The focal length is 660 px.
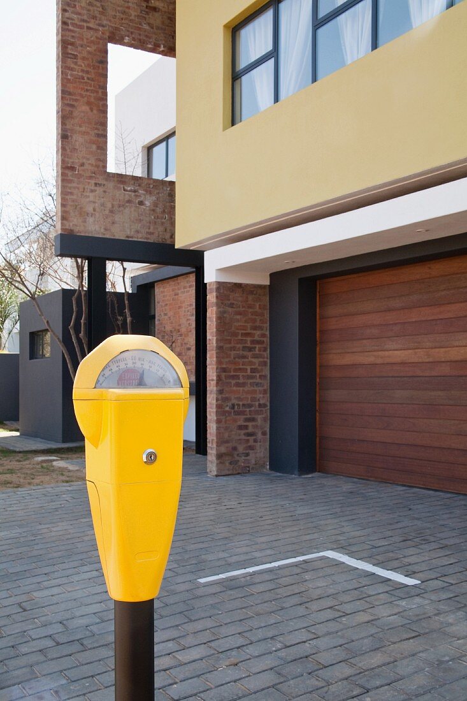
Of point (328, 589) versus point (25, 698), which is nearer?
point (25, 698)

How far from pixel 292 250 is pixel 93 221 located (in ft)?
11.8

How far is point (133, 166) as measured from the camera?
15.9 metres

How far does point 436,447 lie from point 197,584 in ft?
12.5

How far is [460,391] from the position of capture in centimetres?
710

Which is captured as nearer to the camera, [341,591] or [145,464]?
[145,464]

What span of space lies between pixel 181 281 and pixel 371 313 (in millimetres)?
6258

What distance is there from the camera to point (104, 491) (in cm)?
240

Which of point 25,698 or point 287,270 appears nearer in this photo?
point 25,698

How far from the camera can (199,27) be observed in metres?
9.02

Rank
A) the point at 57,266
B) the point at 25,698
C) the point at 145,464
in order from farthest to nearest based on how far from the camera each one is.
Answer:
1. the point at 57,266
2. the point at 25,698
3. the point at 145,464

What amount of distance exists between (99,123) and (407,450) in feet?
20.8

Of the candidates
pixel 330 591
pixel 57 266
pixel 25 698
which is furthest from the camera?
pixel 57 266

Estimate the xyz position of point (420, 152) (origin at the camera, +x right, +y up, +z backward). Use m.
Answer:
(1.60, 1.69, -5.69)

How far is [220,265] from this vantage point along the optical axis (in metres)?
8.73

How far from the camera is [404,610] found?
3.96 metres

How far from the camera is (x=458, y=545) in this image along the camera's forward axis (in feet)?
17.5

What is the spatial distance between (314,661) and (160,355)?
190 cm

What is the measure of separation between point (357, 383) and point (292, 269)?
1.77 meters

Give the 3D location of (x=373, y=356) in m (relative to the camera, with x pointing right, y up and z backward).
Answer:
(1.72, -0.07, -8.16)

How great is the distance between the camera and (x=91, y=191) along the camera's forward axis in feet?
31.8

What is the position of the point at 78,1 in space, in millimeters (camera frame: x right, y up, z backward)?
(-2245, 5037, -9594)

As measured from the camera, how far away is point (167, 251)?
10.3 m
